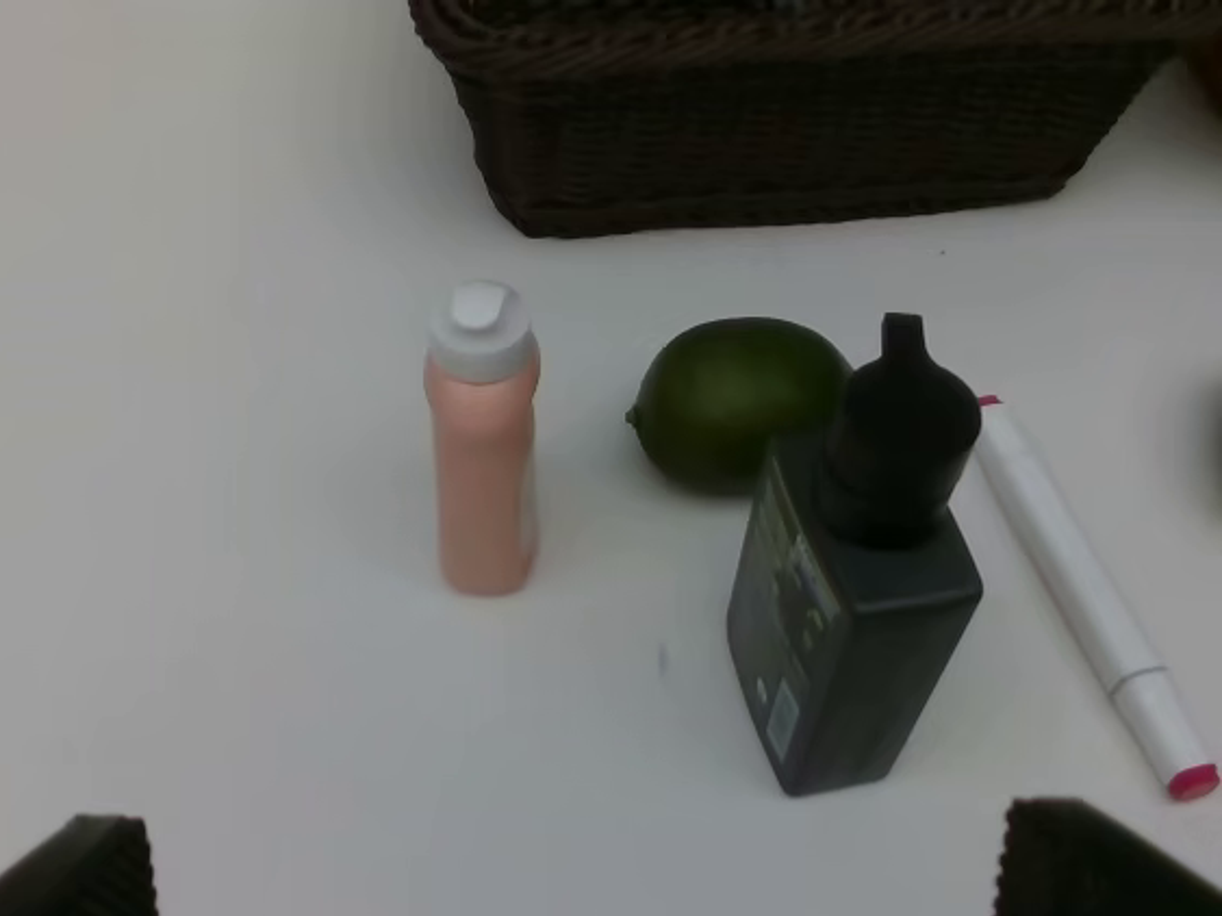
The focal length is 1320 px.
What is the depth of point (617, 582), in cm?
44.2
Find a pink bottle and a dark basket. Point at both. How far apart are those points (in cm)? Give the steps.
Pink bottle: at (485, 448), depth ~ 37.4 cm
Dark basket: at (788, 155), depth ~ 51.0 cm
Difference across the image ~ 16.4 cm
Depth difference = 51.0 - 37.4 = 13.6 cm
Straight-line distance = sqrt(difference across the image**2 + depth difference**2) = sqrt(16.4**2 + 13.6**2) = 21.3 cm
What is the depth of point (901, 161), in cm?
52.0
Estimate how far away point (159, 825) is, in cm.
38.6
